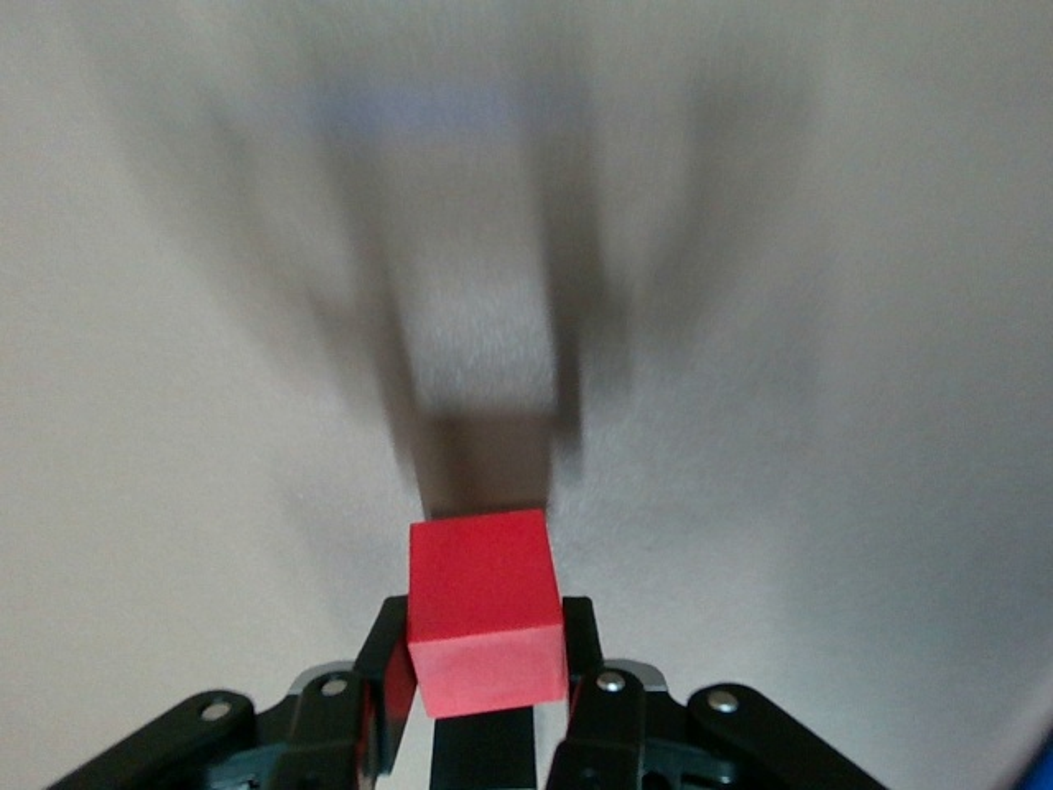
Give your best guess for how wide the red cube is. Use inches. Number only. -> 1.4
